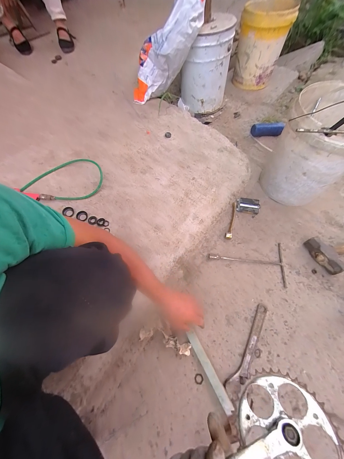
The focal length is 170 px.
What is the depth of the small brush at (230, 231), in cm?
77.0
